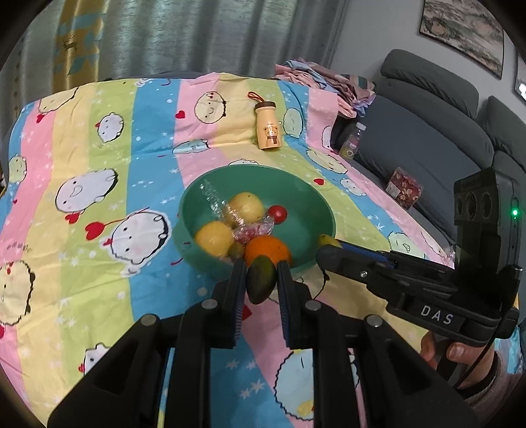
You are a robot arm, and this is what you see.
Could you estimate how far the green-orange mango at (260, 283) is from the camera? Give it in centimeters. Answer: 10.9
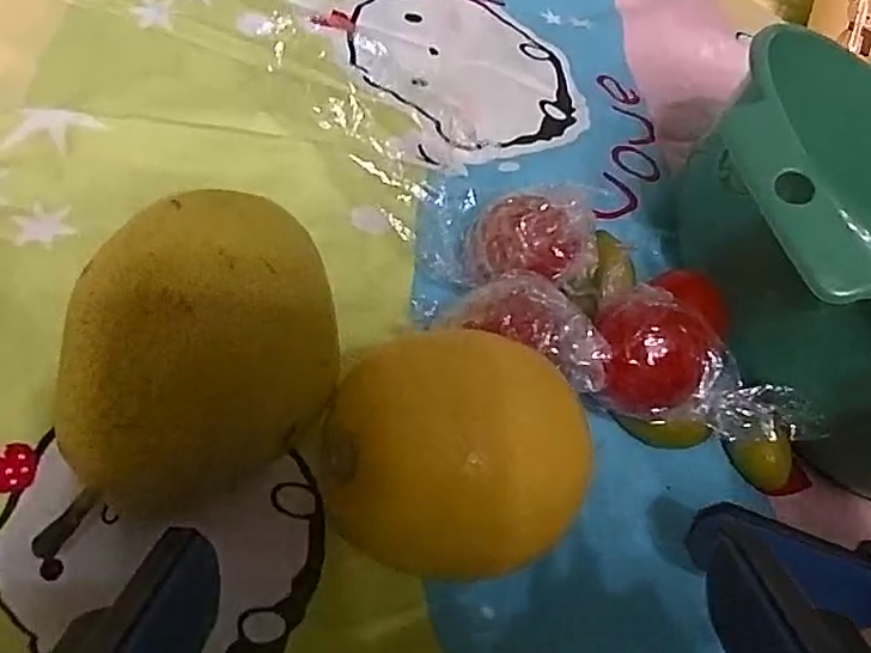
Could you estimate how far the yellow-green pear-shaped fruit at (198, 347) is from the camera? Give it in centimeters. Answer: 11.4
